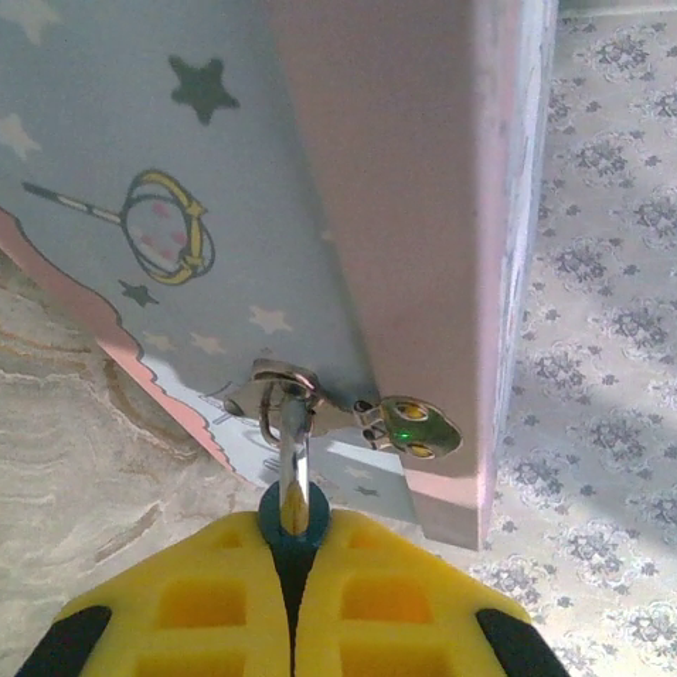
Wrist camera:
Homework: given the wrist camera view, must the robot's hand move up or down to point directly at the padlock near [292, 513]? Answer in a sentence.
In this camera frame, the fingers aim at the padlock near [292, 513] once they move up.
I'd like the distance from the camera to the padlock near [292, 513]. In centimeters, please. Answer in a sentence.
Looking through the camera, the padlock near [292, 513] is about 8.1 cm away.
